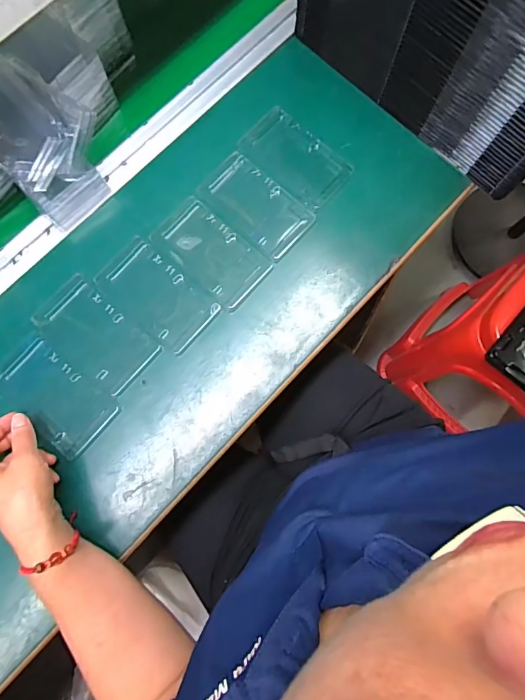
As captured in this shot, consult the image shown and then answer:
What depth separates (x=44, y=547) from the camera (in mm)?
367

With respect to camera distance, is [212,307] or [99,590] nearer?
[99,590]

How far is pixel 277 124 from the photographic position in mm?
518

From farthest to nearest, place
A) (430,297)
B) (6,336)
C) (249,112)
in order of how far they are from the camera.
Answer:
(430,297) → (249,112) → (6,336)

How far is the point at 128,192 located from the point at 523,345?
2.121 ft

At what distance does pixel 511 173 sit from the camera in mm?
475

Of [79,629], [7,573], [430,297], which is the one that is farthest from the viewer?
[430,297]

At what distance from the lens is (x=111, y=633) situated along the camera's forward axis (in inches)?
15.09

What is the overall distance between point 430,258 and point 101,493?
1110 millimetres

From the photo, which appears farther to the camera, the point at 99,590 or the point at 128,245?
the point at 128,245

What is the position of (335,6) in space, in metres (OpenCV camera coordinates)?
(0.080, -0.379, 0.474)

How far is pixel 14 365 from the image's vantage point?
1.498 ft

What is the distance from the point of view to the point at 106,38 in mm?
500

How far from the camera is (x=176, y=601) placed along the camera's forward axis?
2.113 feet

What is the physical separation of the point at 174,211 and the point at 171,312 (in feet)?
0.392

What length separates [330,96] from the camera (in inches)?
20.51

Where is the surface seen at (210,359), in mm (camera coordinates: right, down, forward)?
(-57, 10, 467)

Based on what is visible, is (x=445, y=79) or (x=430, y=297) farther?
(x=430, y=297)

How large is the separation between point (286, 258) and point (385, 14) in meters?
0.267

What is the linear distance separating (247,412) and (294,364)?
0.240ft

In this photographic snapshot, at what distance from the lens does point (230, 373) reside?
46.4cm

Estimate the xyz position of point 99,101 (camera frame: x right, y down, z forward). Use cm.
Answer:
(-19.1, -29.0, 50.3)

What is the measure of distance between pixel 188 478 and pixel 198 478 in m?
0.010
